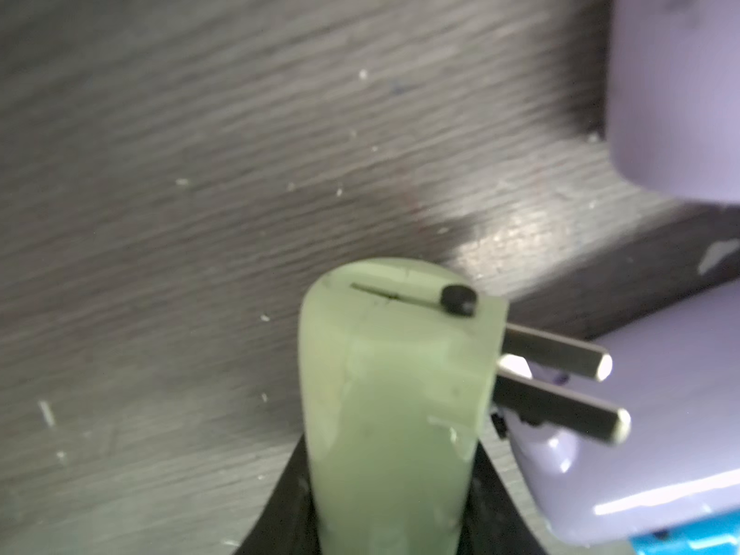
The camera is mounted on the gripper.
Let me know the depth of point (126, 533). Reply in plain English.
=> I'd estimate 11.3 centimeters.
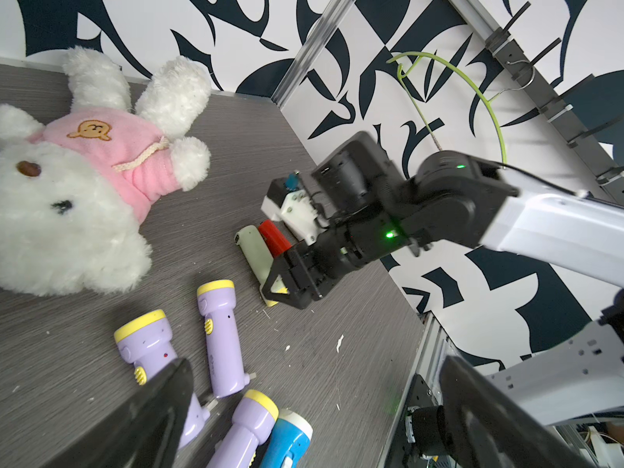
Let me know the depth of point (587, 156). Reply in plain English.
=> I'd estimate 47.2 centimeters.
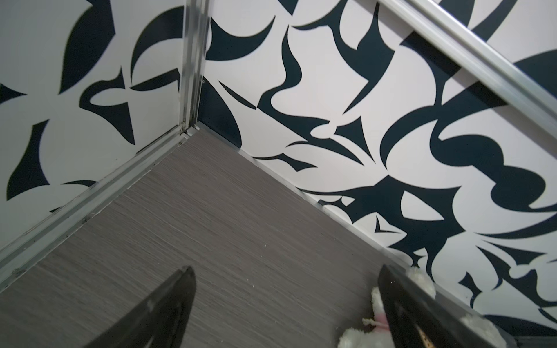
Let me know the depth of point (108, 35). Reply in plain English.
=> I'd estimate 24.6 centimeters.
